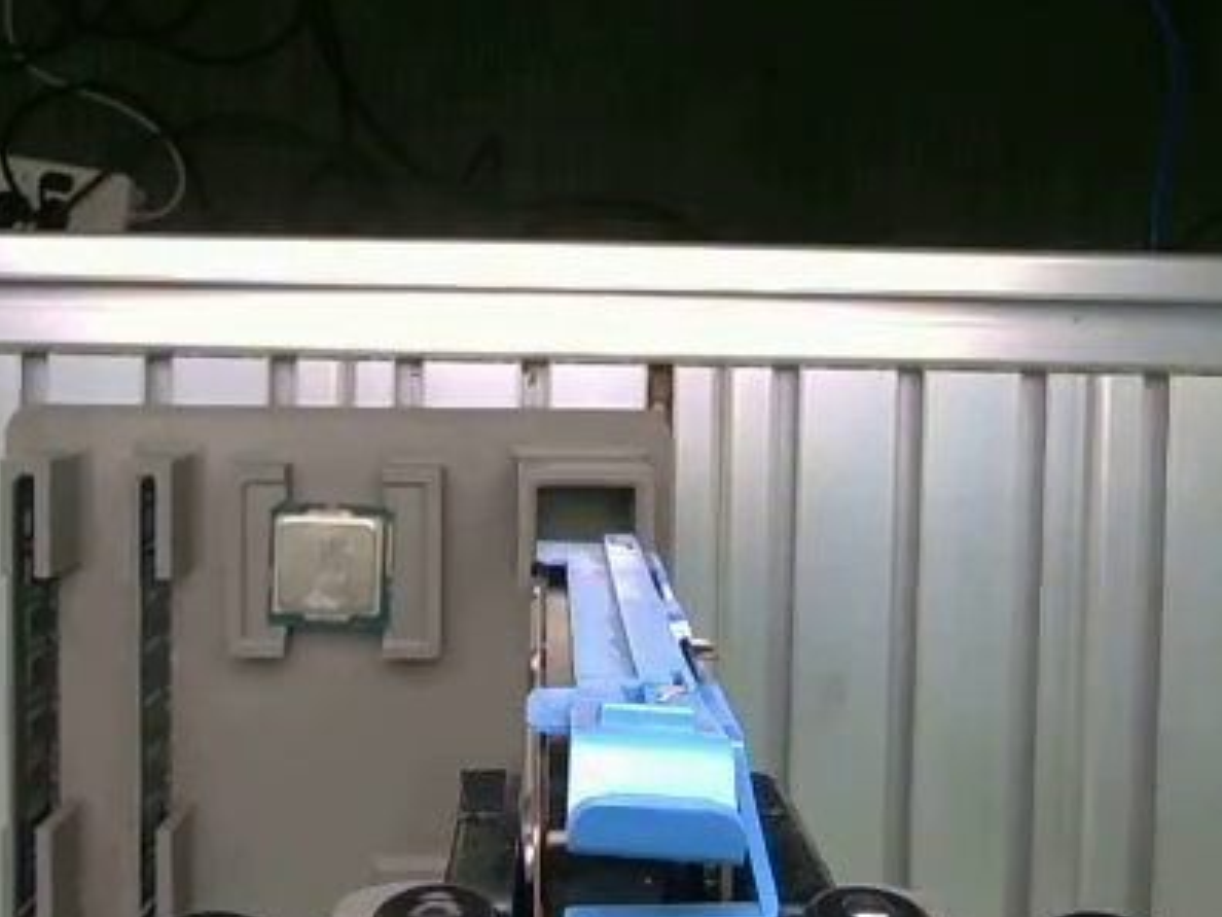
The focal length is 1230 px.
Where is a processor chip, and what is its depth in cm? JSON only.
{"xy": [325, 566], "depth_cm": 36.5}
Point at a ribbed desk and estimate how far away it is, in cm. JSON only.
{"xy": [1112, 622], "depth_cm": 38.9}
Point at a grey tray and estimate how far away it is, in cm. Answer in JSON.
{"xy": [344, 757], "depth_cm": 37.8}
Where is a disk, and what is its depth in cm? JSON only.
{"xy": [649, 785], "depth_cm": 12.8}
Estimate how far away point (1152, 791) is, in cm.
39.0
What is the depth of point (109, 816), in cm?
37.7
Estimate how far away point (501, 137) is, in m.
1.215
